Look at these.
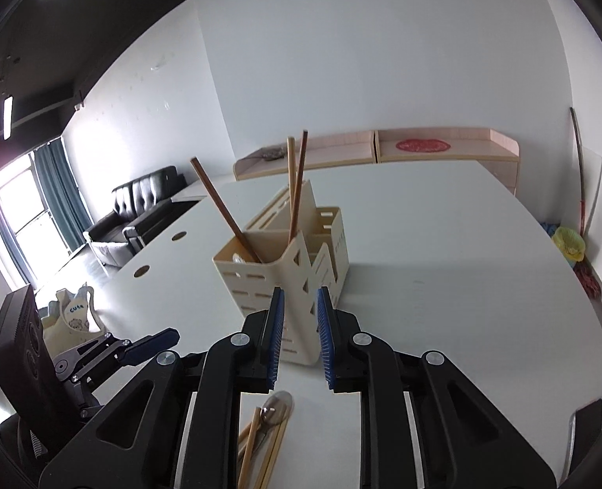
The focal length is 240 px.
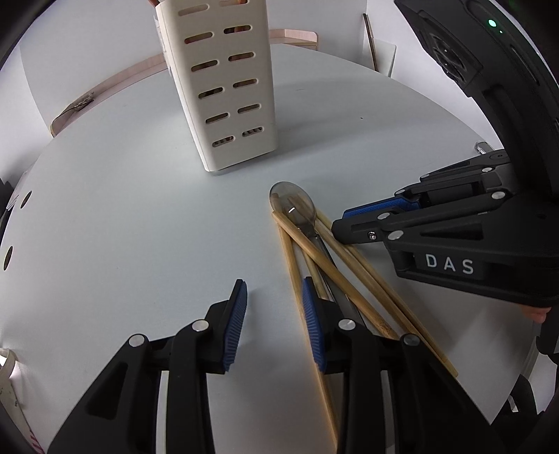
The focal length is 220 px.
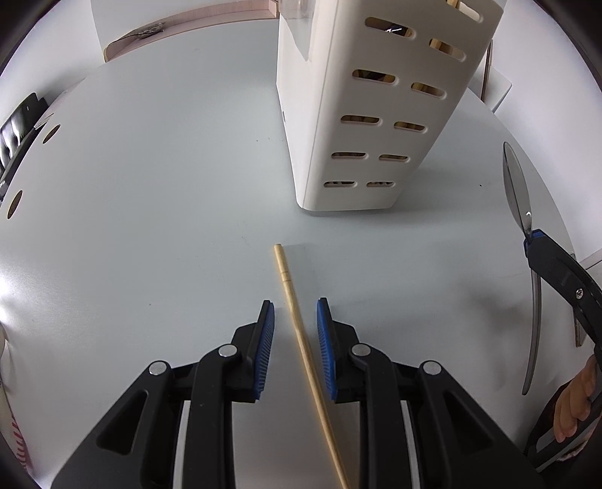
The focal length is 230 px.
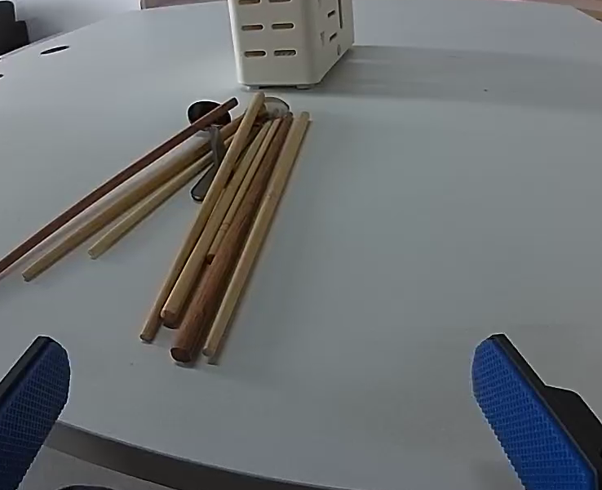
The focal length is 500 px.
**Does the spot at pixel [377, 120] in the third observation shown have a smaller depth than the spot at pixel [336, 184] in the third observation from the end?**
yes

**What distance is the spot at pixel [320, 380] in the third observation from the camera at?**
12.6 centimetres

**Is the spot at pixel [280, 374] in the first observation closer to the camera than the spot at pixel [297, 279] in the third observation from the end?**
no

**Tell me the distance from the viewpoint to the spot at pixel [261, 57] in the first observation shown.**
118.1 centimetres

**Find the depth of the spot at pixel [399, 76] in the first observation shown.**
104.9 centimetres

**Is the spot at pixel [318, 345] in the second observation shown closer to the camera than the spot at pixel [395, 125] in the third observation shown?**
yes

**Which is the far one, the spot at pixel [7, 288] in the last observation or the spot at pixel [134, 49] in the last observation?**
the spot at pixel [134, 49] in the last observation

